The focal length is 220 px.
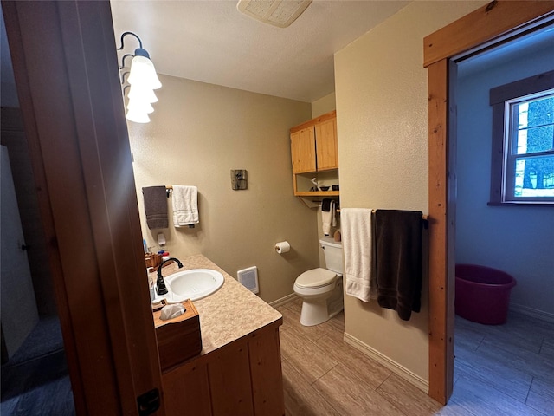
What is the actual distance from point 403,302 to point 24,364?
1.60 metres

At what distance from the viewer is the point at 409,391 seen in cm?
144

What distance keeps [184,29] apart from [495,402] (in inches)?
114

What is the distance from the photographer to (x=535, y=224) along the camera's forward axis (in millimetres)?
1950

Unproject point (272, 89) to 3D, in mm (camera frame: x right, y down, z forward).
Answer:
(-48, -1201, 2258)

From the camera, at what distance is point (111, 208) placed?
0.40m

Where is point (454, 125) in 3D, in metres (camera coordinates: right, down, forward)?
(0.97, -0.45, 1.22)

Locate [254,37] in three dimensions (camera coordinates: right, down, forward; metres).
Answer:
(-0.15, -1.11, 1.45)

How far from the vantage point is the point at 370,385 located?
150cm

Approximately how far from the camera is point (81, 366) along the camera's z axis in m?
0.40

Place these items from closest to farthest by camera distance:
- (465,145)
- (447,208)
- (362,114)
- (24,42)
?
(24,42), (447,208), (362,114), (465,145)

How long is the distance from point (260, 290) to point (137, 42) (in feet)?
7.69

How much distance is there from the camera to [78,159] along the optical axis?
37 cm

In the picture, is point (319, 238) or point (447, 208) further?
point (319, 238)

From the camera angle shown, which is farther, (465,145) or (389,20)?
(465,145)

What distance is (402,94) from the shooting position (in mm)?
1336

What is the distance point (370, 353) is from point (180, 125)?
2435 mm

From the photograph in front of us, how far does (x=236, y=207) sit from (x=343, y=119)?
1.27m

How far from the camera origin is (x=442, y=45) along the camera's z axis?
45.0 inches

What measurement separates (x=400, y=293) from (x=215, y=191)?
5.59ft

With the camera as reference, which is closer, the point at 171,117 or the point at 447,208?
the point at 447,208

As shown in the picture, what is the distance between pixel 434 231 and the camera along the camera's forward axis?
127 centimetres

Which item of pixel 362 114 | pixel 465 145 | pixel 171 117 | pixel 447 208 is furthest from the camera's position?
pixel 465 145
